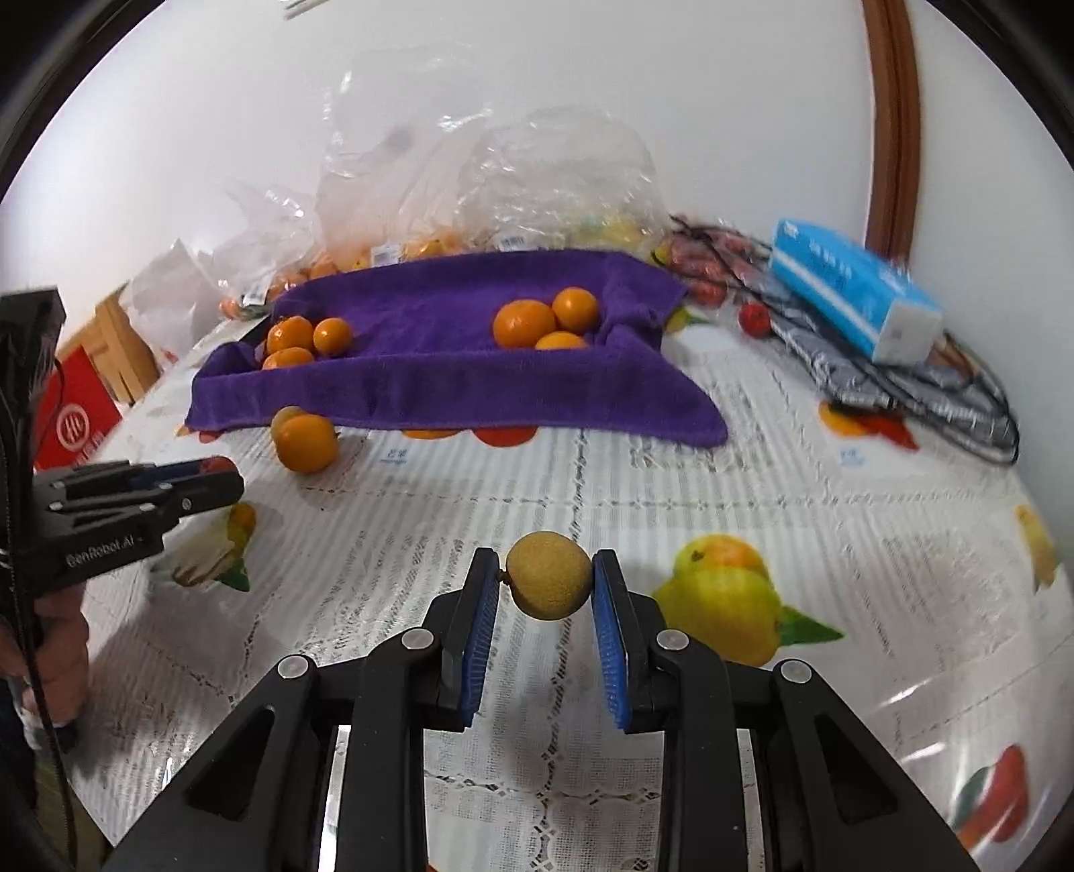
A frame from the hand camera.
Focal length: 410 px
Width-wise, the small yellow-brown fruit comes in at 1.0 inches.
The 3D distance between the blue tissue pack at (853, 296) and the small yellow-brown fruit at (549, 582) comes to 11.9 inches.
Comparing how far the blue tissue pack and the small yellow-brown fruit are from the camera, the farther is the blue tissue pack.
